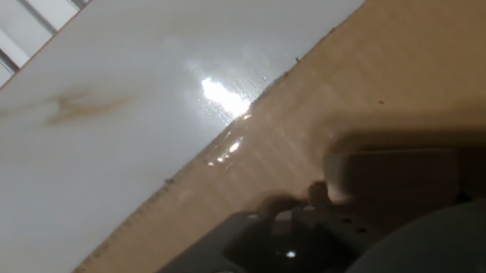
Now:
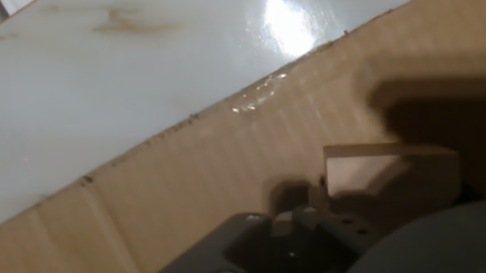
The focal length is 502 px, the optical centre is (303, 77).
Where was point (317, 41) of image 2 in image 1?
[272, 77]
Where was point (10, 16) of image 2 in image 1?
out of view
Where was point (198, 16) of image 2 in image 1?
[150, 81]
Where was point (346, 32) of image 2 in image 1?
[297, 60]
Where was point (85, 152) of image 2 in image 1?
[63, 251]
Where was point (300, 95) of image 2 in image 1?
[270, 131]
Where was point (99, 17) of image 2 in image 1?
[48, 109]
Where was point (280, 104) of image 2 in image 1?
[252, 145]
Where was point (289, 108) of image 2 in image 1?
[262, 147]
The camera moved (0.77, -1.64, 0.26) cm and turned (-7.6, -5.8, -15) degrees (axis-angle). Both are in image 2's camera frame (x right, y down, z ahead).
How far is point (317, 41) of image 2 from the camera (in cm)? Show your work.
Same point in image 1: (272, 77)
Lens distortion: small
Without the rotation = (272, 77) rotated by (7.6, 5.8, 15) degrees = (332, 9)
Disparity in y = 9 - 41 = -32 px
Pixels from centre = 9 - 77 = -68 px
Depth = (focal length × move down - pixels from centre × move ahead) / disparity = (502 × (-1.64) - (-68) × 0.26) / (-32) = (-823.28 - (-17.68)) / (-32) = -805.6 / (-32) = 25.2 cm
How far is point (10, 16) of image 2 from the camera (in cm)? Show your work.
Same point in image 1: out of view, so can't triangulate
Depth ≈ 25.6 cm
